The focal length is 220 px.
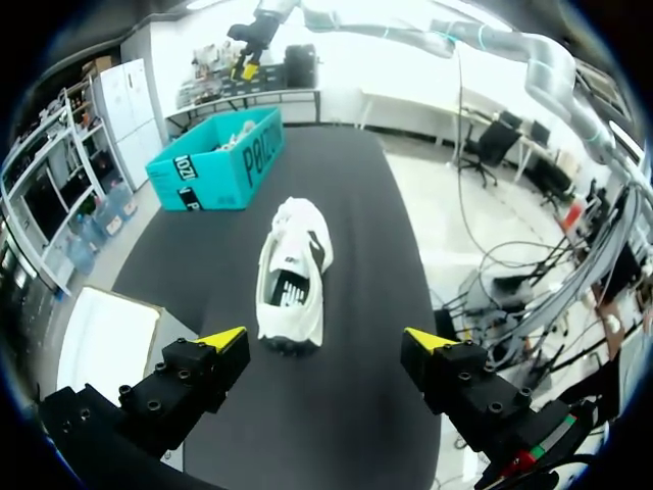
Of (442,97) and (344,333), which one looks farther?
(442,97)

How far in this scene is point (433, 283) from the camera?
4.095 feet

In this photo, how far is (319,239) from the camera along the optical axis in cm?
36.3

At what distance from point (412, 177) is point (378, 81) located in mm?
1525

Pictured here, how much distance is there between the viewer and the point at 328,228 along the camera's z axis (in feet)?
1.47

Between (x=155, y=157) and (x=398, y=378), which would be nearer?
(x=398, y=378)

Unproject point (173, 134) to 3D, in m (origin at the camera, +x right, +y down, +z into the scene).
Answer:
(-2.452, -1.866, 2.433)

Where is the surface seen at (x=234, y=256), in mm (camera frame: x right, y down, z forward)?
(-181, 12, 395)

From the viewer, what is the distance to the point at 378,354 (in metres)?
0.28

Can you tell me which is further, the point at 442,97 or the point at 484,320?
the point at 442,97

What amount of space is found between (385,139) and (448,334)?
2822 millimetres

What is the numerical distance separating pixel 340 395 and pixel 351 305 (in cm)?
14.3

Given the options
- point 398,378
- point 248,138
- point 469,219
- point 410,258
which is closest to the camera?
point 398,378

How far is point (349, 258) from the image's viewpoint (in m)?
0.40

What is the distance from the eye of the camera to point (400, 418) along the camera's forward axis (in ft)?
0.71

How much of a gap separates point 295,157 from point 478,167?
268.3 cm

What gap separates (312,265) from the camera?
0.29 metres

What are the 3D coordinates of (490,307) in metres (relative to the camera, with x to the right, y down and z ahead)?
(0.782, 0.274, 0.787)

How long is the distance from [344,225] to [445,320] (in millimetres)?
844

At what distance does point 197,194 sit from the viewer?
448 millimetres

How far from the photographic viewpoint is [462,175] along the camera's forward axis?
7.378 feet

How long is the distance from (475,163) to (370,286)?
286.6cm

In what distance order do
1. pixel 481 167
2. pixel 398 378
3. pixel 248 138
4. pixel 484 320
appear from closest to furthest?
pixel 398 378
pixel 248 138
pixel 484 320
pixel 481 167
